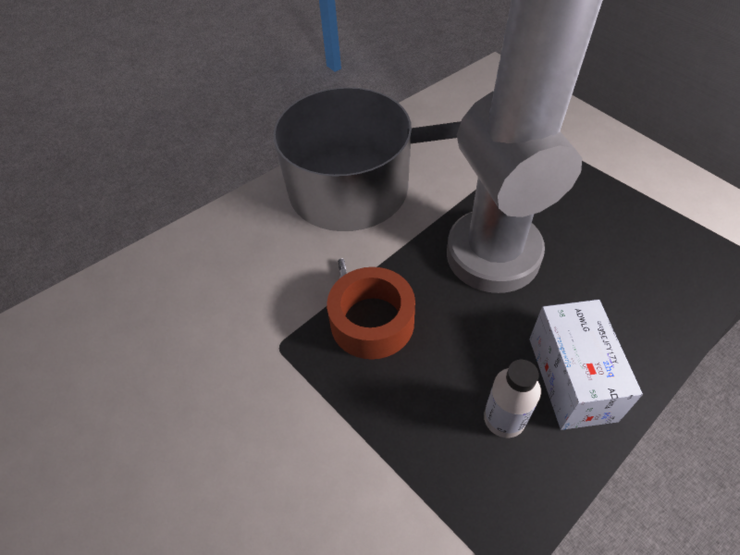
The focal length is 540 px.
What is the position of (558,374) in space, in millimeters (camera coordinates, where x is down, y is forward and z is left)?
(109, 605, -211)

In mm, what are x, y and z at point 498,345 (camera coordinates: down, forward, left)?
(87, 688, -164)

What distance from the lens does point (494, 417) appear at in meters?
0.593

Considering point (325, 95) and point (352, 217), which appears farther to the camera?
point (325, 95)

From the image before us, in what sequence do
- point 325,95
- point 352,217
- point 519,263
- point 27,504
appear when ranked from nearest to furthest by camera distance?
point 27,504 < point 519,263 < point 352,217 < point 325,95

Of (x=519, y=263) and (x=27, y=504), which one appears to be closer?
(x=27, y=504)

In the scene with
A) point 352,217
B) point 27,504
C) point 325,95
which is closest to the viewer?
point 27,504

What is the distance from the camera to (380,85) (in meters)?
2.372

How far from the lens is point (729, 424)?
1.416 metres

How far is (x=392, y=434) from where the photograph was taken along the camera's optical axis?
24.59 inches

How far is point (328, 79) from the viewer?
2.417m

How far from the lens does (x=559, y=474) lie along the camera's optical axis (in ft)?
1.935

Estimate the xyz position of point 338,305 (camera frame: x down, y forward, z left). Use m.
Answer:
(0.035, 0.677, 0.040)

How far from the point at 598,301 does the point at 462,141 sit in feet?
0.807

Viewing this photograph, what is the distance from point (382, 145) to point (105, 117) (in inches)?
74.20

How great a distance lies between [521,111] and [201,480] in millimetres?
523

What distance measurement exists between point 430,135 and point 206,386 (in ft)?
1.489

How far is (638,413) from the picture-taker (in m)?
0.628

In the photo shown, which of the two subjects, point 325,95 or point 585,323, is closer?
point 585,323

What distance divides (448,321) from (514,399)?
18.3cm

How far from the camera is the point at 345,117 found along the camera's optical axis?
87.8cm

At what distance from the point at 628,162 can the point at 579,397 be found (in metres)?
0.489

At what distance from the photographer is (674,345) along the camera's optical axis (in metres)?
0.678
